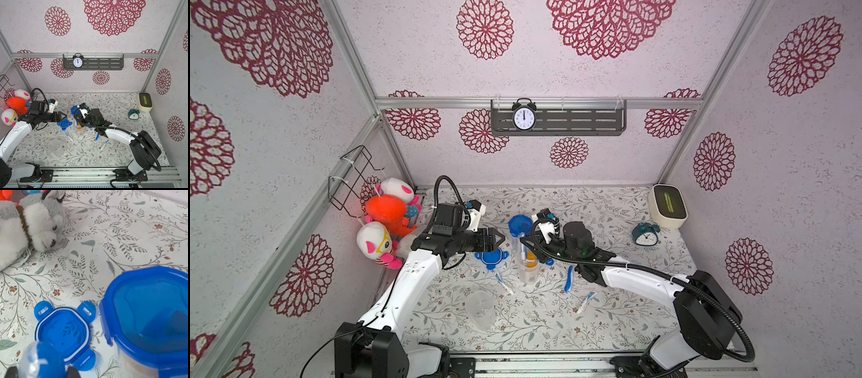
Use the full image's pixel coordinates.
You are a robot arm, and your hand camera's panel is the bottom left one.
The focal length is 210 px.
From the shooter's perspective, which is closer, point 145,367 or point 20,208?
point 145,367

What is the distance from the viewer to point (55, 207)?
1.388 ft

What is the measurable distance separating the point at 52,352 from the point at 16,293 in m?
0.33

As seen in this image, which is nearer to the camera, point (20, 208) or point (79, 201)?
point (20, 208)

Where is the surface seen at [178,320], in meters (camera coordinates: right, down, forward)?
(0.060, 0.024, 0.183)

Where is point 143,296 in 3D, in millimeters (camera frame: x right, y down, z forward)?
(39, 8, 198)

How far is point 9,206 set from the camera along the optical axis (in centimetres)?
39.2

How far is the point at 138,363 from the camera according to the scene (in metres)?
0.17

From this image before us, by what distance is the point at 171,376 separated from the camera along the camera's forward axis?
170 millimetres

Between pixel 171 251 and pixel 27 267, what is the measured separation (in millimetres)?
277

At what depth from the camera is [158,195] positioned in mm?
556

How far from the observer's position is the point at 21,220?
0.41 meters

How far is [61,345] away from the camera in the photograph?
33.1 cm

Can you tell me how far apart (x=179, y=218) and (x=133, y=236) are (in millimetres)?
102

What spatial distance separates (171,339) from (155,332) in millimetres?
10

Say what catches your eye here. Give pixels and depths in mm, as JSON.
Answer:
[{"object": "toothbrush", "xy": [45, 369], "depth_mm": 86}]

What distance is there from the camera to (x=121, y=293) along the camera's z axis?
7.93 inches

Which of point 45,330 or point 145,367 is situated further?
point 45,330
